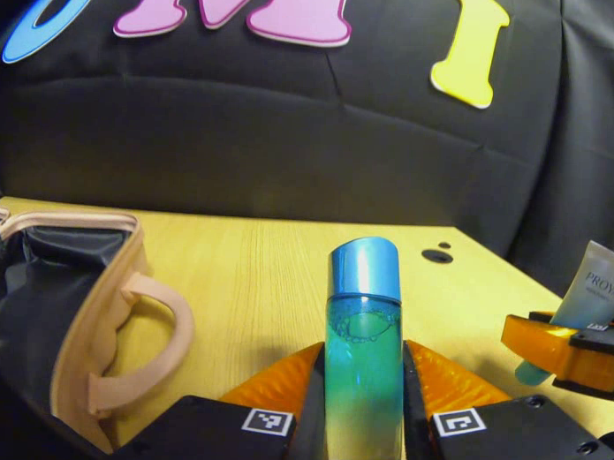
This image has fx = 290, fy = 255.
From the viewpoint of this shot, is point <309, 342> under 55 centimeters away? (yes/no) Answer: Yes.
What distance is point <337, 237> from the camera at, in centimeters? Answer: Roughly 47.0 centimeters from the viewpoint.
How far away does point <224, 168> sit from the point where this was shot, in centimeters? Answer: Maybe 42.9 centimeters.
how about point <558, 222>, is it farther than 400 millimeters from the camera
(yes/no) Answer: Yes.
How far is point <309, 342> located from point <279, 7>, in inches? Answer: I'd say 18.6 inches.
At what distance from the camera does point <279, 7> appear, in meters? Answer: Approximately 0.280 meters.
